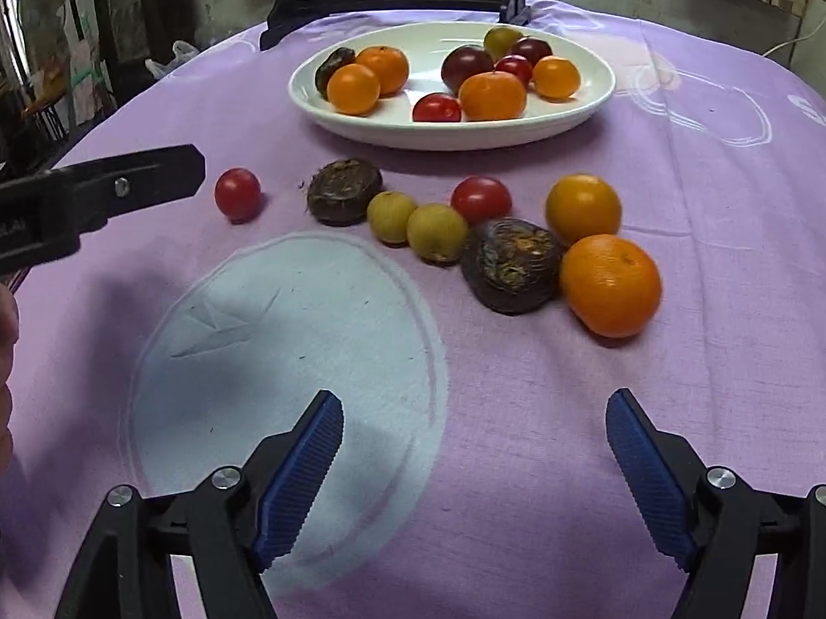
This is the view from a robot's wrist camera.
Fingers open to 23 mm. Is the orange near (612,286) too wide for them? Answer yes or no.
Yes
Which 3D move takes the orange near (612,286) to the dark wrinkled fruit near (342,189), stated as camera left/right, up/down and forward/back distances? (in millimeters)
left by 121 / up by 50 / forward by 53
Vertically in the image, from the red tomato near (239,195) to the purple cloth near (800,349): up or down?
down
